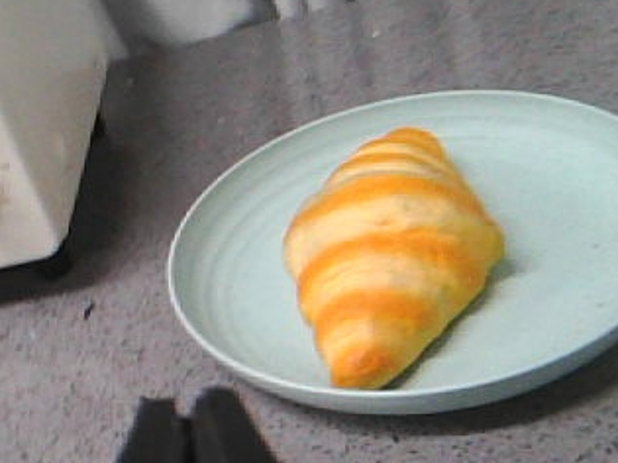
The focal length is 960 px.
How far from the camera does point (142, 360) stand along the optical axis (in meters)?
0.397

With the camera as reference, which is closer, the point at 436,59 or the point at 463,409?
the point at 463,409

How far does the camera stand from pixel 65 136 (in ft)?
1.548

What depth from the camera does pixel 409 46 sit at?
593mm

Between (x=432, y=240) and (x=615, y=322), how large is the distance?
0.225ft

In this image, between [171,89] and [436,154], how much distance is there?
25.9cm

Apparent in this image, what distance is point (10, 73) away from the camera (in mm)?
414

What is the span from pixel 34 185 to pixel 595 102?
0.896 ft

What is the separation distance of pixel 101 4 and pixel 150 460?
662 millimetres

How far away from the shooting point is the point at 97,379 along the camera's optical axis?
39.3 cm

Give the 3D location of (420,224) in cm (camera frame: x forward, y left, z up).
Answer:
(35.9, -4.0, 0.3)

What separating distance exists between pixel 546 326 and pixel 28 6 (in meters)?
0.284

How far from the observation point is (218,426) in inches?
4.02

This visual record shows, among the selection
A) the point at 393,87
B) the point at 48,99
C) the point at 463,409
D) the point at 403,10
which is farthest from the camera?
the point at 403,10

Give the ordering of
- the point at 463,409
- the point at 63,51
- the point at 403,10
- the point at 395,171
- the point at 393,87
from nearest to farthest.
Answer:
the point at 463,409 → the point at 395,171 → the point at 63,51 → the point at 393,87 → the point at 403,10

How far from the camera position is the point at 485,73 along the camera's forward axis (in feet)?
1.774

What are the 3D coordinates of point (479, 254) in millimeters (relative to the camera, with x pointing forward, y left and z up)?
(367, -62, -8)

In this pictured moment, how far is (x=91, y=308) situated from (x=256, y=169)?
0.349 ft

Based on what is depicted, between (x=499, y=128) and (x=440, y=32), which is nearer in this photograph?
(x=499, y=128)

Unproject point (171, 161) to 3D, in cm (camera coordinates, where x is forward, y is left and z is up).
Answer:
(54.3, 7.8, 4.0)

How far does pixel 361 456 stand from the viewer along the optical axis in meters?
0.331

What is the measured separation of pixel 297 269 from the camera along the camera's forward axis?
0.379 meters

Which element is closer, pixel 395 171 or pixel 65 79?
pixel 395 171
